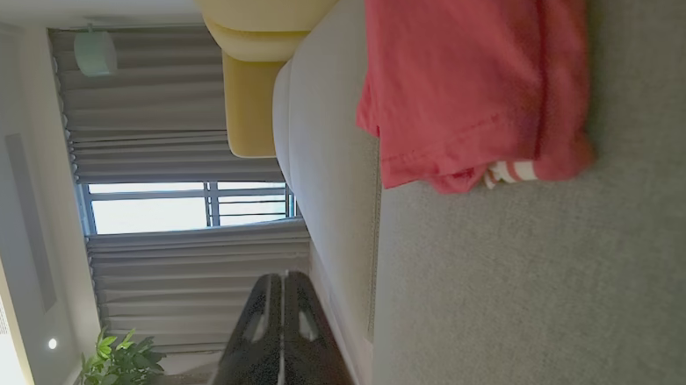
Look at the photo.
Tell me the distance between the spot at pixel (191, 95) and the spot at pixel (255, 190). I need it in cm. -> about 98 cm
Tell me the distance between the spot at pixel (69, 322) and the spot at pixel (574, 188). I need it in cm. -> about 442 cm
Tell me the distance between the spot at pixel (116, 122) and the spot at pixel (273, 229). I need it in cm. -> about 163 cm
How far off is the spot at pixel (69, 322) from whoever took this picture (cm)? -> about 356 cm
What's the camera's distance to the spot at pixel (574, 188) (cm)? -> about 17 cm
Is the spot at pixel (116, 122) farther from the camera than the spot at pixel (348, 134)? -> yes
